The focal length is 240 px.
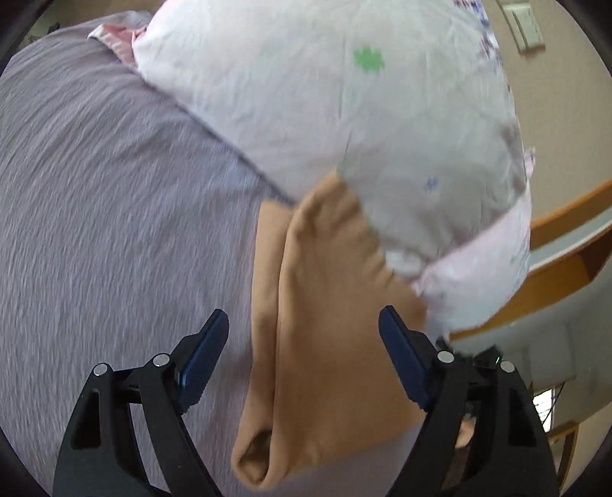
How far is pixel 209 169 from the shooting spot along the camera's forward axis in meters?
0.157

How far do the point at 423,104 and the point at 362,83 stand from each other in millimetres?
55

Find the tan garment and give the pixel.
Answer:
[328,344]

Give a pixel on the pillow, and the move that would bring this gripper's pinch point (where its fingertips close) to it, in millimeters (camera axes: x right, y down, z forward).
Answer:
(344, 114), offset (29, -134, 20)

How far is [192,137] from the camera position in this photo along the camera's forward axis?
14.9 centimetres

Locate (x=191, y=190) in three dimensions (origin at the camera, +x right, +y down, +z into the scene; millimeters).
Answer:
(-76, -40, 142)

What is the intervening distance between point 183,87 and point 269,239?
0.473 ft

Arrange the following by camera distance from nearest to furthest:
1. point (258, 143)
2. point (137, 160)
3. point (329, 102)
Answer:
point (137, 160)
point (329, 102)
point (258, 143)

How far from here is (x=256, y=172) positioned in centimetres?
19.8

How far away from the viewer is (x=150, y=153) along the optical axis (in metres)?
0.121

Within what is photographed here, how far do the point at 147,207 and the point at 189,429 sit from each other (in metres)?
0.127

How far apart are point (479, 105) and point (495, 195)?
154 mm

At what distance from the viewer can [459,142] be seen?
0.562 feet

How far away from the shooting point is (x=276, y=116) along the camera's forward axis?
154 mm

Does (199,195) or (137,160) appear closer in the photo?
(137,160)

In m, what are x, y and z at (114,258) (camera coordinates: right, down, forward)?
(-0.097, 0.004, 0.091)

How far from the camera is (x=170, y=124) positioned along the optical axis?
0.135 metres

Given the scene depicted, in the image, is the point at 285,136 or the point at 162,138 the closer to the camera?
the point at 162,138

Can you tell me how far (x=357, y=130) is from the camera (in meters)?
0.161
